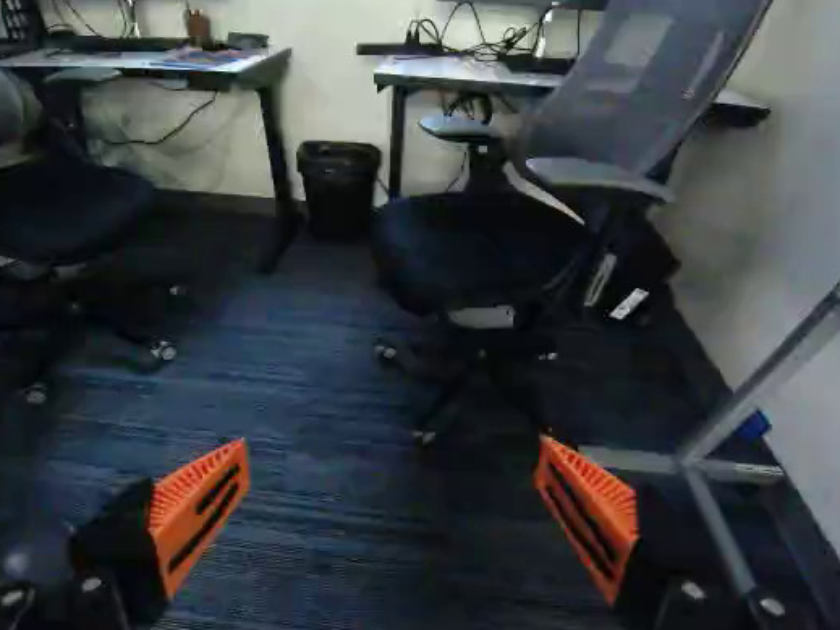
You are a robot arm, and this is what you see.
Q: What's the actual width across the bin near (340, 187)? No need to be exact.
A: My estimate is 32 centimeters.
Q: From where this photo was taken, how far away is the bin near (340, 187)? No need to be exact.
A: Around 175 centimeters.
